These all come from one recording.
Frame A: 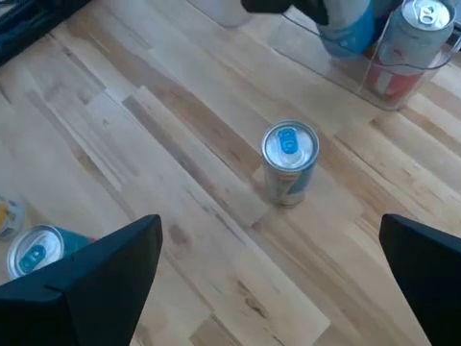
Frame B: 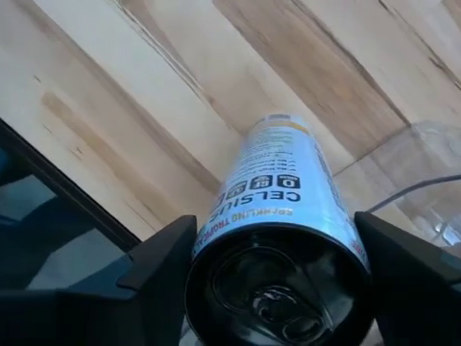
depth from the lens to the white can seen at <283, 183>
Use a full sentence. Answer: The picture puts the white can seen at <283, 183> at a depth of 10.1 cm.
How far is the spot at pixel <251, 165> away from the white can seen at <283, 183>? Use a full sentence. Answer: The distance separating the spot at pixel <251, 165> and the white can seen at <283, 183> is roughly 2.5 cm.
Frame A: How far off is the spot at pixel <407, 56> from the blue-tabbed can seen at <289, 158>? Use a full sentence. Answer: The vector from the blue-tabbed can seen at <289, 158> to the spot at pixel <407, 56> has a length of 19.9 cm.
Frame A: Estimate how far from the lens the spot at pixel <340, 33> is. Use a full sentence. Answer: The distance between the lens and the spot at pixel <340, 33> is 35.6 cm.
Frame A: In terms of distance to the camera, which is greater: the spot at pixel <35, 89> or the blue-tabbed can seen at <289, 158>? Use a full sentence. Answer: In terms of distance to the camera, between the spot at pixel <35, 89> and the blue-tabbed can seen at <289, 158> the larger belongs to the spot at pixel <35, 89>.
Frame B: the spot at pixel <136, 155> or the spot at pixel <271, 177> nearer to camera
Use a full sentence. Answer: Measured from the camera, the closer of the spot at pixel <136, 155> and the spot at pixel <271, 177> is the spot at pixel <271, 177>.
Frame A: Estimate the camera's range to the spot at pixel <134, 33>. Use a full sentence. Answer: Measured from the camera, the spot at pixel <134, 33> is 53.8 cm away.
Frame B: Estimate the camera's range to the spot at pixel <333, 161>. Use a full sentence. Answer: The spot at pixel <333, 161> lies at roughly 22.0 cm from the camera.
